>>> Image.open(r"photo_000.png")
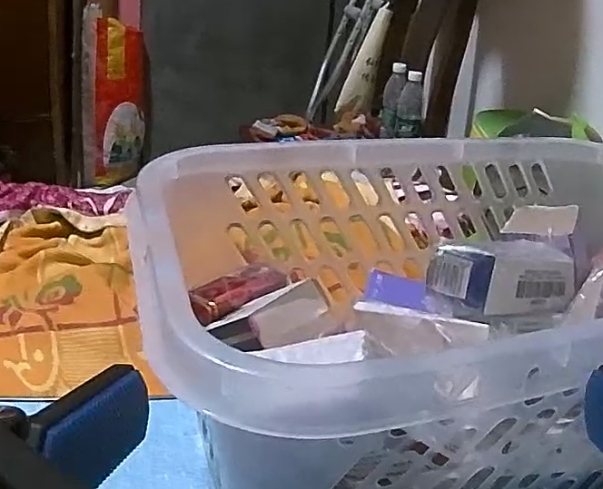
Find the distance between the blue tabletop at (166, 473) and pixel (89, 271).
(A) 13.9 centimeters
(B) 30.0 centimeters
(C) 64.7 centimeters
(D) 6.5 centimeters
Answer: (C)
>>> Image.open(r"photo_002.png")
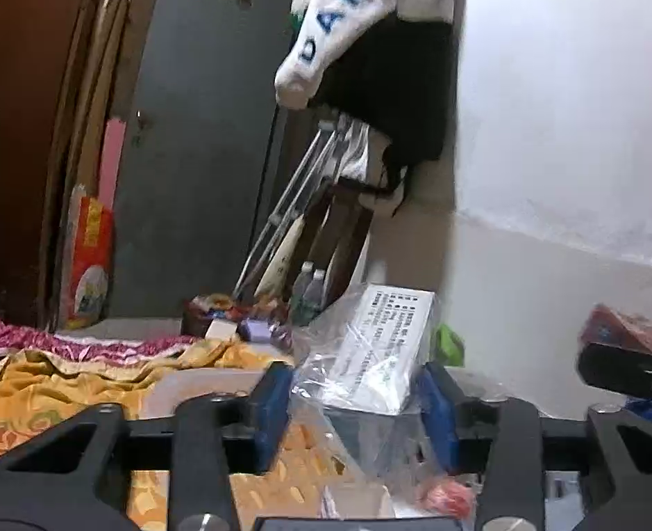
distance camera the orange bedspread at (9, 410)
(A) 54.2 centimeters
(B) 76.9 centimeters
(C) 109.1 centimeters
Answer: (B)
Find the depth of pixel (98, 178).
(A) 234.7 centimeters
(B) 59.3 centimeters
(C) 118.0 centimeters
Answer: (A)
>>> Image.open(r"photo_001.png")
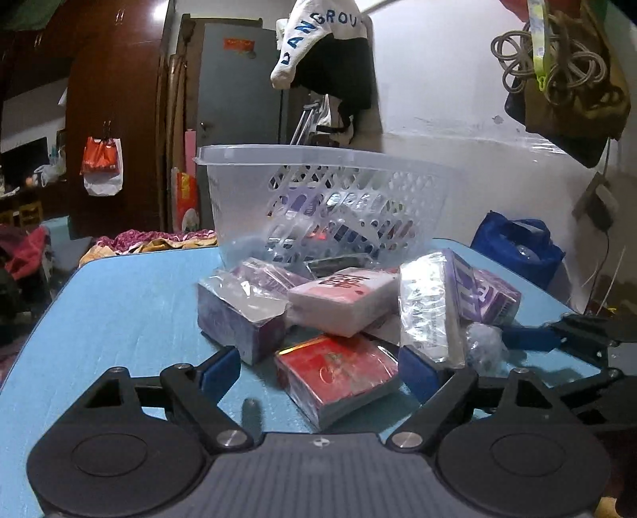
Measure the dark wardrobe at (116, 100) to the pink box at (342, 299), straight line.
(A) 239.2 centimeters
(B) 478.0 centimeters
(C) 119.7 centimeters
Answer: (A)
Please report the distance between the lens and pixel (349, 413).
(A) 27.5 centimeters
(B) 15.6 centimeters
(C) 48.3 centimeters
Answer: (B)
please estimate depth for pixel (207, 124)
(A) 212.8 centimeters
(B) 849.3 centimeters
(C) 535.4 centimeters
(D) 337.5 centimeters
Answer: (A)
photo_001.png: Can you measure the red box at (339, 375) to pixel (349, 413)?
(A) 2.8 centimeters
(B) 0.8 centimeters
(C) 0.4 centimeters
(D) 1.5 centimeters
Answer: (A)
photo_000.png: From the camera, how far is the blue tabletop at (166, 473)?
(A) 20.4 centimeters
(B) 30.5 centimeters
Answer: (B)
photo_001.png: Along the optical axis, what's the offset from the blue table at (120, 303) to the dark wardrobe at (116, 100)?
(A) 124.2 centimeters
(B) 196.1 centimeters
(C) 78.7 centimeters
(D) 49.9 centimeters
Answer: (A)
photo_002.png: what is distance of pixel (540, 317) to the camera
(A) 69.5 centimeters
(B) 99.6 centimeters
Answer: (B)
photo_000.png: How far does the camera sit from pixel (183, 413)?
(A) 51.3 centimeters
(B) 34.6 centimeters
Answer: (B)
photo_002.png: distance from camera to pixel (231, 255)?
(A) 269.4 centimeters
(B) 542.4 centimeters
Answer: (A)
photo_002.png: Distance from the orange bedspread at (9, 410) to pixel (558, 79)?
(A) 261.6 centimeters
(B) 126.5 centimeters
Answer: (B)
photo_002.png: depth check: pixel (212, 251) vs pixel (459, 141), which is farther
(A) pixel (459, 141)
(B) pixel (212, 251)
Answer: (B)
